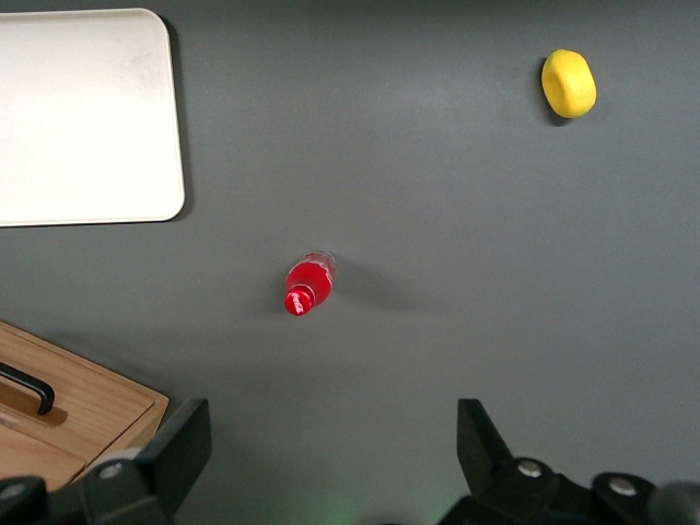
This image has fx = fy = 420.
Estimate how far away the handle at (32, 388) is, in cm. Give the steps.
Actual size: about 7.1 cm
Endpoints: (11, 367), (51, 407)
Size in pixels = sqrt((51 - 11)^2 + (407 - 367)^2) = 57 px
Distance from the camera = focal length * actual size / size in pixels = 420 * 7.1 / 57 = 52.3 cm
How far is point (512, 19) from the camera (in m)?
0.54
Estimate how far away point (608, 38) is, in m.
0.54
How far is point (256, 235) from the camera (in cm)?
59.0
